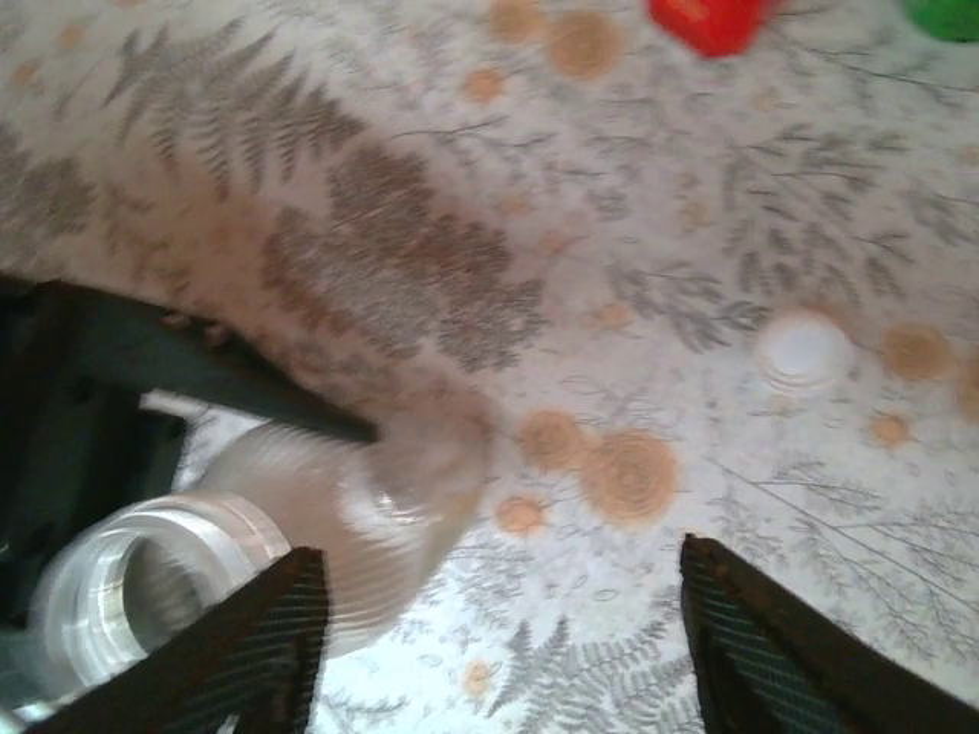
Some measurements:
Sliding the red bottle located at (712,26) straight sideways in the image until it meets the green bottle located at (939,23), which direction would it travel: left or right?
Right
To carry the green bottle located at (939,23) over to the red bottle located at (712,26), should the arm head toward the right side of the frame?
No
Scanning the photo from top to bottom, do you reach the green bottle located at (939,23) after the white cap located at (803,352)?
No
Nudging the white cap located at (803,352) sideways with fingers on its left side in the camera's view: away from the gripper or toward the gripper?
Away from the gripper
